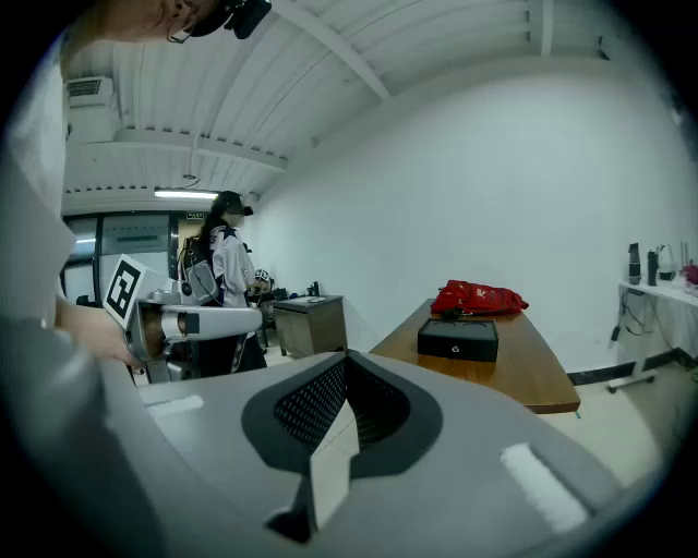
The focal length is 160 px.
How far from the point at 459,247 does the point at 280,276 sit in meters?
2.59

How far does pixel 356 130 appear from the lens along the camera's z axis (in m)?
1.44

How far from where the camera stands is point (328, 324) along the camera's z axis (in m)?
1.65

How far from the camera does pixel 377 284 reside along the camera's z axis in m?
1.51

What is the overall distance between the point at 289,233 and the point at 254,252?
1637 mm

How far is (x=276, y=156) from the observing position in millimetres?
2116

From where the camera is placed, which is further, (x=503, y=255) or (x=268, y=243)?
(x=268, y=243)

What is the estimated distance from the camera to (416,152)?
1120 millimetres

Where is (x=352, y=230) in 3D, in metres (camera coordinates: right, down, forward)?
(0.023, -0.457, 1.625)

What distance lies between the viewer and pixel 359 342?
1.73m

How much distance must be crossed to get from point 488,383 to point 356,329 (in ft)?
5.00

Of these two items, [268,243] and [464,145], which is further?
[268,243]

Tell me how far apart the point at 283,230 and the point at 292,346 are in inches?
70.04

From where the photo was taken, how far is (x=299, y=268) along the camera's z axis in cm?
230.7

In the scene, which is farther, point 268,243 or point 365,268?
point 268,243

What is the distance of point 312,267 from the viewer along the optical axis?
2.11 metres

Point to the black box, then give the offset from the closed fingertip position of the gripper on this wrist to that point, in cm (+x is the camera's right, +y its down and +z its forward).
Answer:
[458, 338], offset (32.0, 12.9, 30.6)

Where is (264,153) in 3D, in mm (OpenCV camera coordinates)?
(-1288, -1840, 1967)
